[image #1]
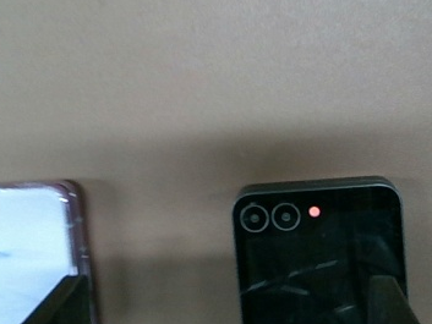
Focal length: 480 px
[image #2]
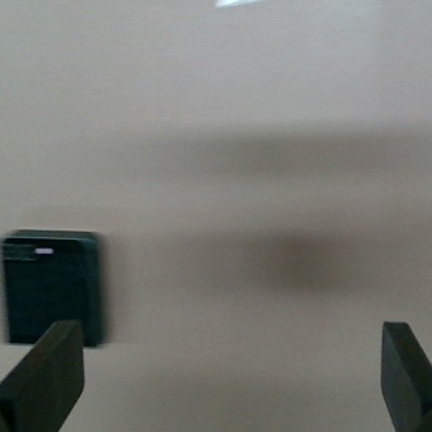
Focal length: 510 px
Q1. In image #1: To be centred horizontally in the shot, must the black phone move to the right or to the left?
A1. left

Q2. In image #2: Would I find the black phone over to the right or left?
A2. left

